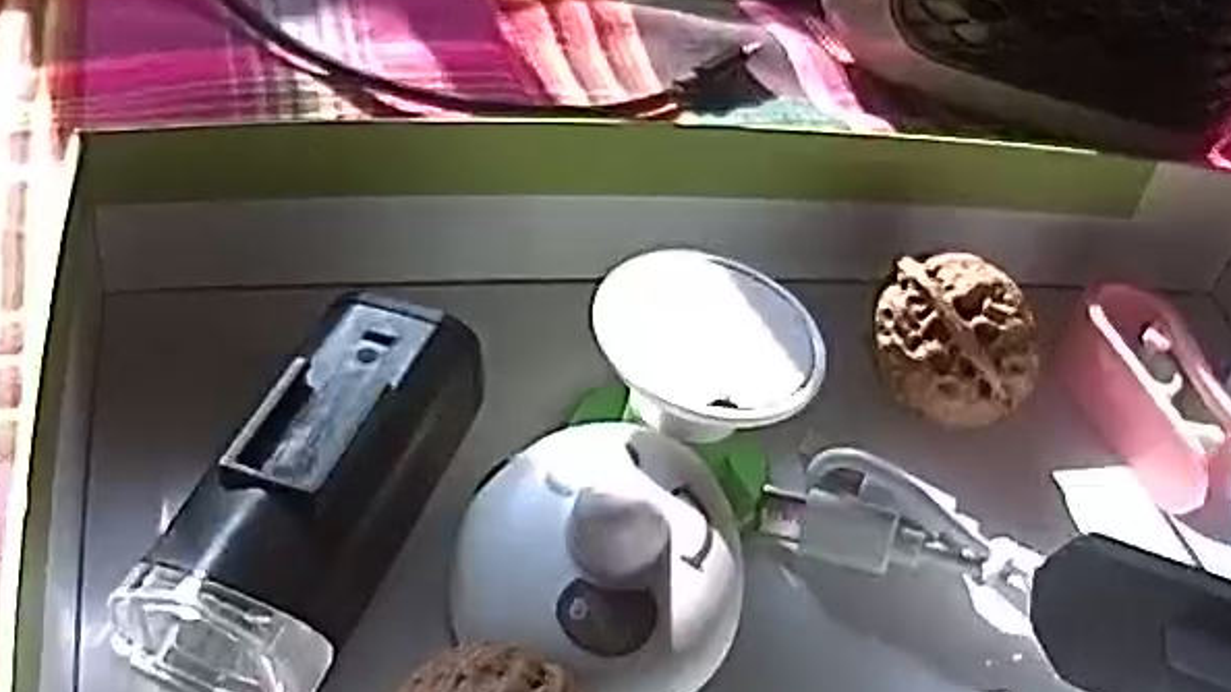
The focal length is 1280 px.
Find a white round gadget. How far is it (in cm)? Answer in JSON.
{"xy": [593, 552], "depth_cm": 16.3}
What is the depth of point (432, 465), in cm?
18.3
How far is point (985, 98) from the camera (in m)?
0.28
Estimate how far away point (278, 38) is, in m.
0.27
